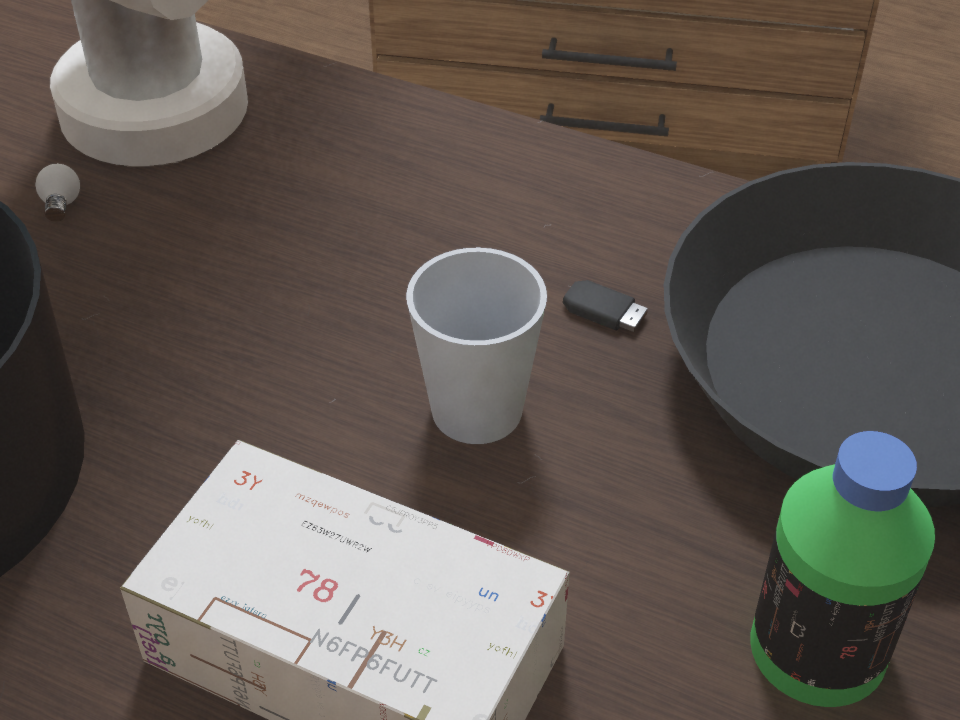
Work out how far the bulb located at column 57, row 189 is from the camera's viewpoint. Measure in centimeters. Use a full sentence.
The estimated depth of the bulb located at column 57, row 189 from the camera is 84.8 centimeters.
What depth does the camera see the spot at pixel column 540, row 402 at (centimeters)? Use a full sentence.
Relative to the camera, the spot at pixel column 540, row 402 sits at a depth of 75.8 centimeters.
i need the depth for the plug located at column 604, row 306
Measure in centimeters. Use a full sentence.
From the lens, the plug located at column 604, row 306 is about 79.5 centimeters away.
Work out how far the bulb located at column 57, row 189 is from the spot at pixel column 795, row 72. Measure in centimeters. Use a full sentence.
The segment joining the bulb located at column 57, row 189 and the spot at pixel column 795, row 72 has a length of 108.1 centimeters.
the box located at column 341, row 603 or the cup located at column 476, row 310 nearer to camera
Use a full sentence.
Of the box located at column 341, row 603 and the cup located at column 476, row 310, the lower depth value goes to the box.
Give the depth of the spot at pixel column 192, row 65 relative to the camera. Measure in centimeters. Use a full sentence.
Relative to the camera, the spot at pixel column 192, row 65 sits at a depth of 89.1 centimeters.
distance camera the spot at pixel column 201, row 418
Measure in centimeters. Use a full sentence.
The distance from the camera to the spot at pixel column 201, row 418 is 75.0 centimeters.
